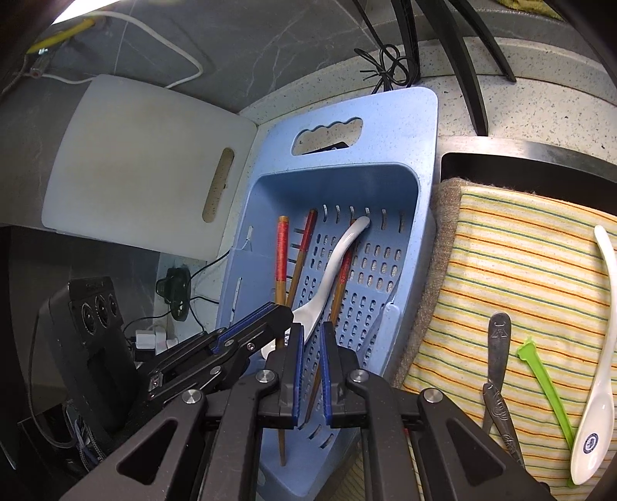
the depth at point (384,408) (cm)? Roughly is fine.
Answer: about 6 cm
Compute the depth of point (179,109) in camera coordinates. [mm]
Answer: about 298 mm
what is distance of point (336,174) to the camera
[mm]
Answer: about 165 mm
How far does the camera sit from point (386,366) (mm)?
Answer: about 112 mm
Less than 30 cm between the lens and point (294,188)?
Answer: yes
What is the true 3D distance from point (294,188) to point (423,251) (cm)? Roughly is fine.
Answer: about 14 cm
